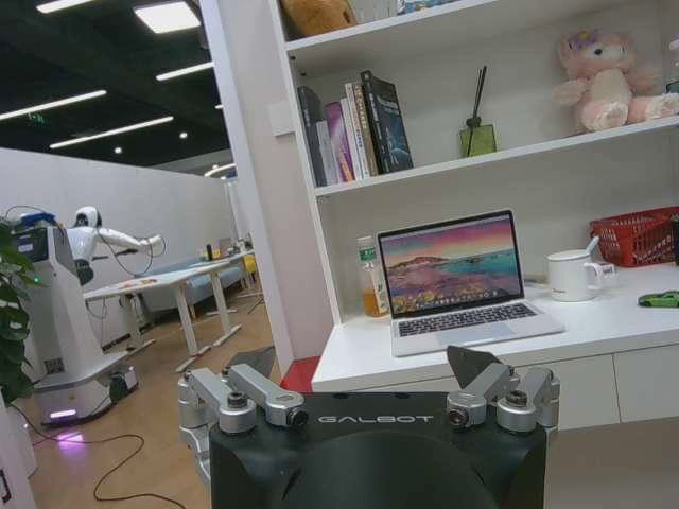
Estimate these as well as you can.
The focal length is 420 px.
### In this image, which is closer: the surface at 394,147 or the surface at 100,391?
(A) the surface at 394,147 (B) the surface at 100,391
A

### Does the camera see the surface at 589,40 at a greater distance than the surface at 595,396?
(A) No (B) Yes
B

### What's the as-the-crow-flies distance from the surface at 116,42 to the surface at 589,40?
(A) 315 cm (B) 634 cm
B

### Now determine: the surface at 100,390 or the surface at 116,42, which is farther from the camera?
(A) the surface at 100,390 (B) the surface at 116,42
B

